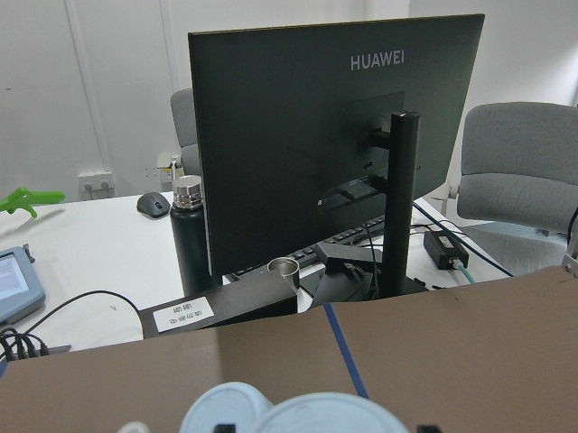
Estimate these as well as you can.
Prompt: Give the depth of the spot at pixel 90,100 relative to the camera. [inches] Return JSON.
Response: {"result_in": 83.7}

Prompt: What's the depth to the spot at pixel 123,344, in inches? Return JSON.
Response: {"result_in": 20.3}

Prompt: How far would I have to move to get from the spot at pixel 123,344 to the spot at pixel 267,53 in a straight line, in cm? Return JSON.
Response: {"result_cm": 38.9}

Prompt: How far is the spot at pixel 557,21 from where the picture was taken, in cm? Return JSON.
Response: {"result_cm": 178.8}

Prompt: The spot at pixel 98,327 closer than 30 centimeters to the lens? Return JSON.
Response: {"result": false}

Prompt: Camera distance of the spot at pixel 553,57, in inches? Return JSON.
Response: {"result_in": 73.3}

